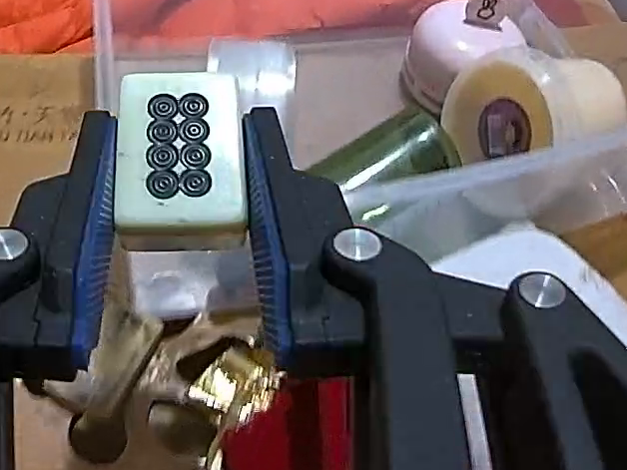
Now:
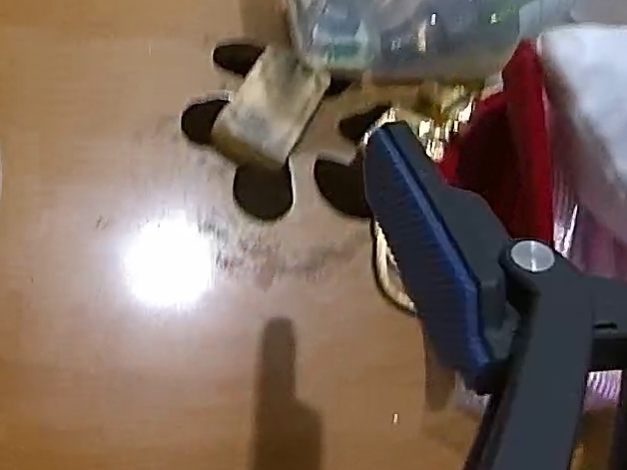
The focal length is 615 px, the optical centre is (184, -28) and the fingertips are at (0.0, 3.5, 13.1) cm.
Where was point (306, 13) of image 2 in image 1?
[132, 269]
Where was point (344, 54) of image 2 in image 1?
[170, 310]
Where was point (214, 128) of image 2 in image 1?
[44, 387]
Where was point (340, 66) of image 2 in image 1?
[171, 314]
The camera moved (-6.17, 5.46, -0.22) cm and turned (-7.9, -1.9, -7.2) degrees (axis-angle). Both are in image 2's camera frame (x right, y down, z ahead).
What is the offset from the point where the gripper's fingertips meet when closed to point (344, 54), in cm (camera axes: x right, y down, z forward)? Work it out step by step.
Same point in image 1: (170, 310)
Lens distortion: noticeable, but triangulation still works here
Without the rotation = (170, 310) rotated by (7.9, 1.9, 7.2) degrees = (156, 204)
Parallax in x = 156 - 344 = -188 px
Pixels from centre = 156 - 184 = -28 px
Depth = (focal length · move right - pixels from centre · move ahead) / parallax = (615 · (-6.17) - (-28) · (-0.22)) / (-188) = (-3794.55 - 6.16) / (-188) = -3800.71 / (-188) = 20.2 cm
Right of the camera ≈ 5.4 cm
Down from the camera ≈ 2.8 cm
Offset = (right, down, depth) - fingertips = (5.4, 2.8, 20.2) - (0.0, 3.5, 13.1) = (5.4, -0.7, 7.1) cm
Would the fingertips close on that exact spot? no
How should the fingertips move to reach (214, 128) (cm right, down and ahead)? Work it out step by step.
Same point in image 1: (44, 387)
Lens distortion: too large to triangulate
Depth ≈ 17.9 cm
Right of the camera = (x - centre x) · depth / focal length = (214 - 184) · 17.9 / 615 = 0.9 cm
Down from the camera = (y - centre y) · depth / focal length = (128 - (-28)) · 17.9 / 615 = 4.5 cm
Offset = (right, down, depth) - fingertips = (0.9, 4.5, 17.9) - (0.0, 3.5, 13.1) = (0.9, 1.0, 4.8) cm
Would the fingertips close on that exact spot? no
